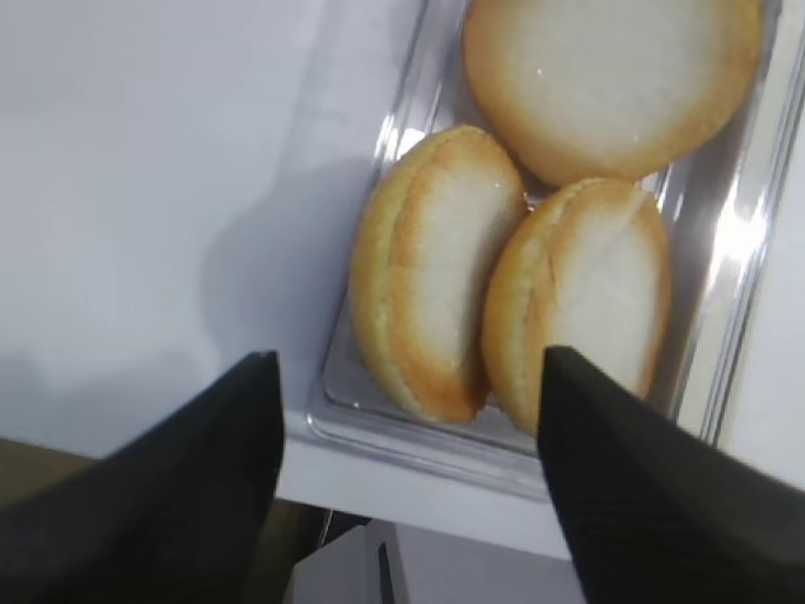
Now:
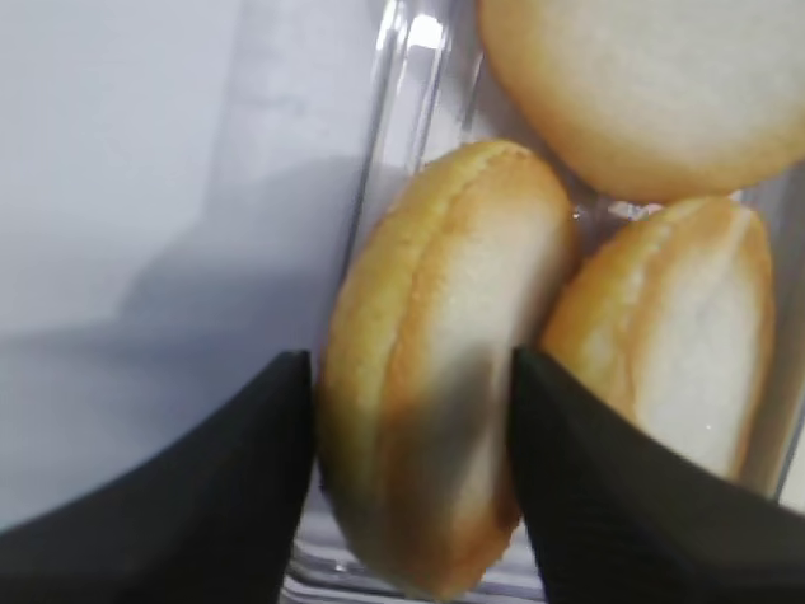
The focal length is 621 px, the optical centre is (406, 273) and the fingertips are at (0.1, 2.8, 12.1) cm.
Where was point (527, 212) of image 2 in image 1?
[489, 173]
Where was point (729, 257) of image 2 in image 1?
[628, 219]
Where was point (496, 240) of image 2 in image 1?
[467, 183]
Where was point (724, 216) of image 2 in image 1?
[624, 191]
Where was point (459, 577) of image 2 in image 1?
[450, 408]
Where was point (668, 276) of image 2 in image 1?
[581, 216]
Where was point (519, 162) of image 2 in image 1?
[484, 140]
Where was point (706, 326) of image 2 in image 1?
[610, 259]
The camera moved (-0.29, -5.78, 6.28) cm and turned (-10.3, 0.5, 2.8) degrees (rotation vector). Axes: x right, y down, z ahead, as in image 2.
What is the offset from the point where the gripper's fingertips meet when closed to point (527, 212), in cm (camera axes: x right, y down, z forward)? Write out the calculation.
In image 1: (489, 173)
Lens distortion: small
With the camera's turn undone = (489, 173) rotated by (10.3, -0.5, -2.8) degrees = (479, 50)
Parallax in y = 50 - 212 = -162 px
Pixels from centre = 50 - 273 = -223 px
Depth = (focal length * move down - pixels from centre * move ahead) / parallax = (621 * (-5.78) - (-223) * 6.28) / (-162) = (-3589.38 - (-1400.44)) / (-162) = -2188.94 / (-162) = 13.5 cm
Right of the camera = (x - centre x) * depth / focal length = (527 - 406) * 13.5 / 621 = 2.6 cm
Down from the camera = (y - centre y) * depth / focal length = (212 - 273) * 13.5 / 621 = -1.3 cm
From the fingertips = (right, down, depth) - fingertips = (2.6, -1.3, 13.5) - (0.1, 2.8, 12.1) = (2.5, -4.1, 1.4) cm
If I closed now, would that point be between the fingertips? no
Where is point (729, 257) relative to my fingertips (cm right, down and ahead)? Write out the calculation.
In image 1: (628, 219)
Lens distortion: small
With the camera's turn undone = (628, 219) rotated by (10.3, -0.5, -2.8) degrees = (624, 93)
Parallax in y = 93 - 257 = -164 px
Pixels from centre = 93 - 273 = -180 px
Depth = (focal length * move down - pixels from centre * move ahead) / parallax = (621 * (-5.78) - (-180) * 6.28) / (-164) = (-3589.38 - (-1130.4)) / (-164) = -2458.98 / (-164) = 15.0 cm
Right of the camera = (x - centre x) * depth / focal length = (729 - 406) * 15.0 / 621 = 7.8 cm
Down from the camera = (y - centre y) * depth / focal length = (257 - 273) * 15.0 / 621 = -0.4 cm
From the fingertips = (right, down, depth) - fingertips = (7.8, -0.4, 15.0) - (0.1, 2.8, 12.1) = (7.7, -3.2, 2.9) cm
If I closed now, would that point be between the fingertips? no
